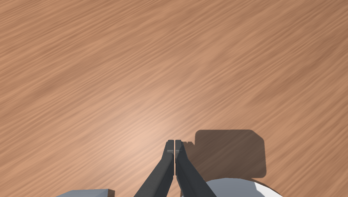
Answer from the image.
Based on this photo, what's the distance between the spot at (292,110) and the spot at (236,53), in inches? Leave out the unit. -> 3.8
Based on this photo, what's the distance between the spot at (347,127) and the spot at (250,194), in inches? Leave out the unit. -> 5.4
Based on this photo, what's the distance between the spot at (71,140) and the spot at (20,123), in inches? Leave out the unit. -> 2.8
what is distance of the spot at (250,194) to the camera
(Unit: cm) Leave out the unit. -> 12.6
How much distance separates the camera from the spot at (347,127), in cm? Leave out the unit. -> 15.5
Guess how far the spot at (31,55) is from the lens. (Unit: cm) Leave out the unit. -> 20.2
